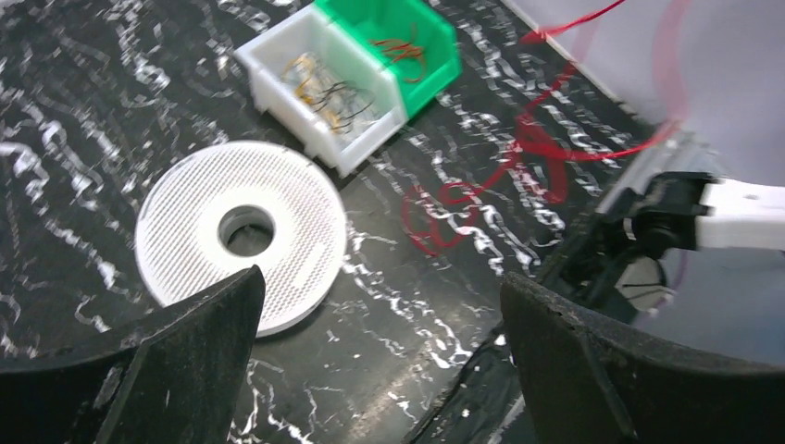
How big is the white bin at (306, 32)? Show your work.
Physical size ≈ 18.7 cm
Edge pixels: (262, 34), (382, 143)
Size in the image = sqrt((382 - 262)^2 + (143 - 34)^2) = 162 px
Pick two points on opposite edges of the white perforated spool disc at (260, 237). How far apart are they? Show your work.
Physical size ≈ 19.8 cm
Edge pixels: (145, 200), (341, 264)
Size in the image = sqrt((341 - 145)^2 + (264 - 200)^2) = 206 px
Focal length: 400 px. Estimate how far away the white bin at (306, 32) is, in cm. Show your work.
Distance from the camera = focal length * physical size / size in the image = 400 * 18.7 / 162 = 46.2 cm
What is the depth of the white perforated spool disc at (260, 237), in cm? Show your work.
Distance from the camera = focal length * physical size / size in the image = 400 * 19.8 / 206 = 38.4 cm
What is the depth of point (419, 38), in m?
0.558
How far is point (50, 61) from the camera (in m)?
0.475
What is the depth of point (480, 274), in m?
0.509
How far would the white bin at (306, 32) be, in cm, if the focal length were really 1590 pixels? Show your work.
Distance from the camera = focal length * physical size / size in the image = 1590 * 18.7 / 162 = 183.5 cm
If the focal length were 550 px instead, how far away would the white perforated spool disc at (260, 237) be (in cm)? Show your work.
Distance from the camera = focal length * physical size / size in the image = 550 * 19.8 / 206 = 52.9 cm
